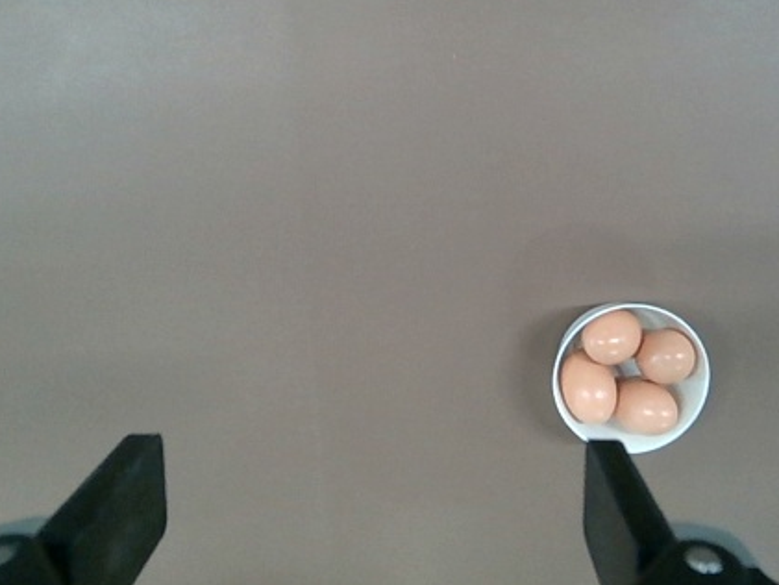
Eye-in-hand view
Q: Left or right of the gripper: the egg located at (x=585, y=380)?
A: right
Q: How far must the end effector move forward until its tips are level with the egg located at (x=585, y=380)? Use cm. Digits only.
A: 36.3
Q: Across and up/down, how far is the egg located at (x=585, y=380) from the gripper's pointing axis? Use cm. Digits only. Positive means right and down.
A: [13.3, 12.4]
